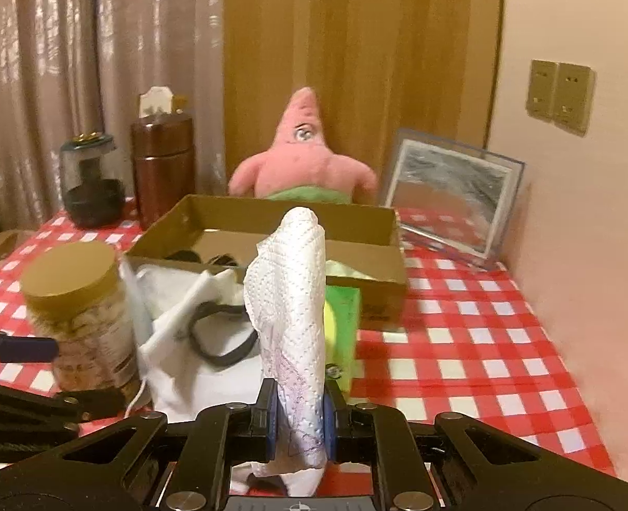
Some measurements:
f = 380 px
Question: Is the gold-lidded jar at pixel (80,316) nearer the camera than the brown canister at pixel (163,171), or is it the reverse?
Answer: gold-lidded jar

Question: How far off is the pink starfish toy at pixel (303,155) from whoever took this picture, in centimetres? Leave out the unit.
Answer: 58.5

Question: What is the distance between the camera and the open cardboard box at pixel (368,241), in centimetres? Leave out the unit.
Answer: 60.3

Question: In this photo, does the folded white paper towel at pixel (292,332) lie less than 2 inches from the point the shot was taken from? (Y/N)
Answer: N.

